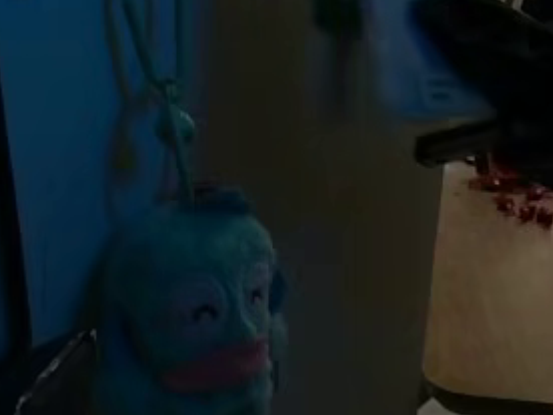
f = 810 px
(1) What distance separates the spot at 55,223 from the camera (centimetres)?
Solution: Approximately 25.2 centimetres.
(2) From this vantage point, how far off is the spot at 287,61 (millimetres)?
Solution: Approximately 339 millimetres.
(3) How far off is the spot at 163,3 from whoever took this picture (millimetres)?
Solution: Approximately 273 millimetres.
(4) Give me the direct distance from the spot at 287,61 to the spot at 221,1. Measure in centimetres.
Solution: Approximately 5.0 centimetres.
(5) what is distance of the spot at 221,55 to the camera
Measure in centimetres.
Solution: Approximately 30.5 centimetres.
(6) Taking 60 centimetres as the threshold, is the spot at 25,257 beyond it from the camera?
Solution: No.
